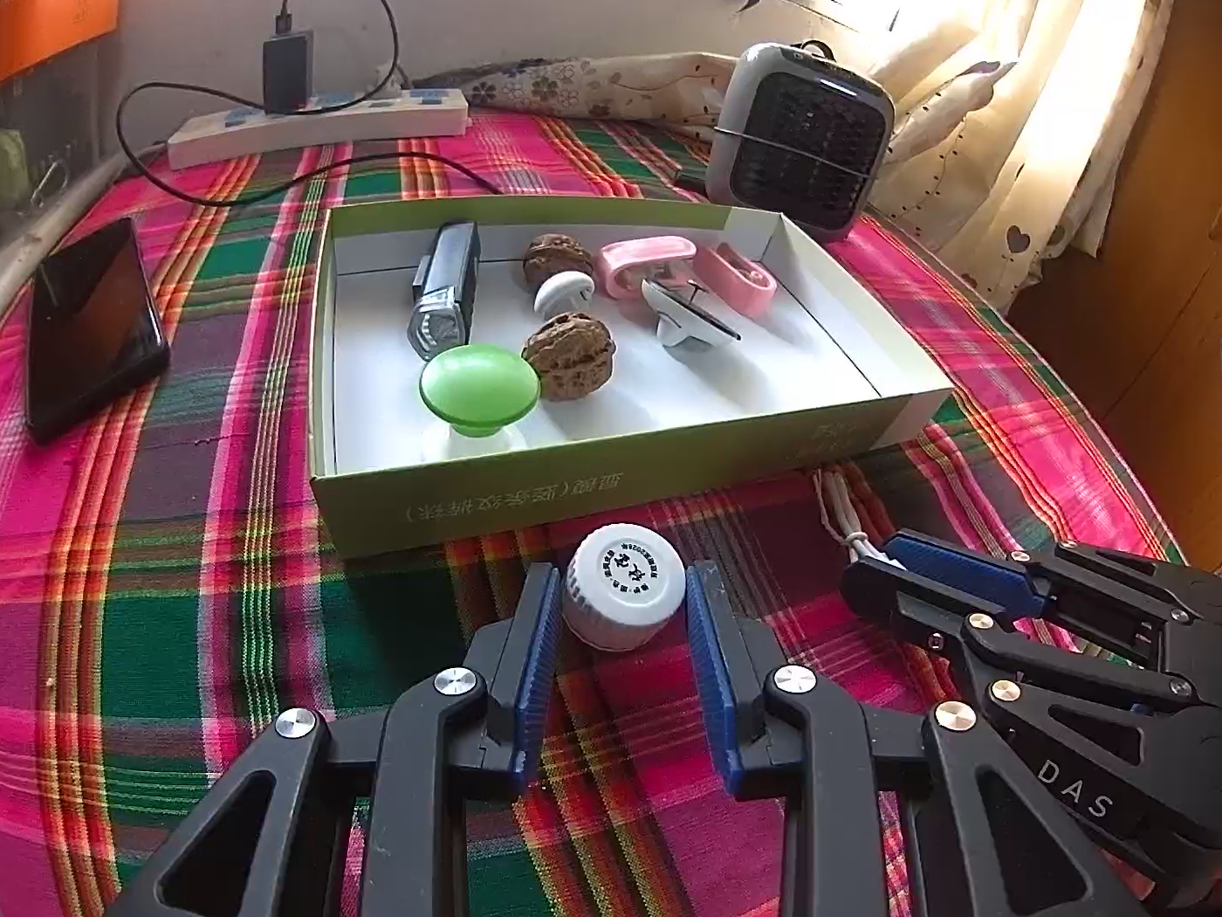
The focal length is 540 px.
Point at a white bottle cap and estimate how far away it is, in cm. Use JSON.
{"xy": [626, 585], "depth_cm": 11.6}
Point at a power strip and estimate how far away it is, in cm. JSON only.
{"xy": [316, 127], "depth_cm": 31.1}
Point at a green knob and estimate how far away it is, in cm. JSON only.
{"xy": [478, 391], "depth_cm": 13.9}
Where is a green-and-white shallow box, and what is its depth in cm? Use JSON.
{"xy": [587, 496], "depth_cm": 15.1}
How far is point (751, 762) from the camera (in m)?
0.065
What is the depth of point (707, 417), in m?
0.202
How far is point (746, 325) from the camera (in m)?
0.253
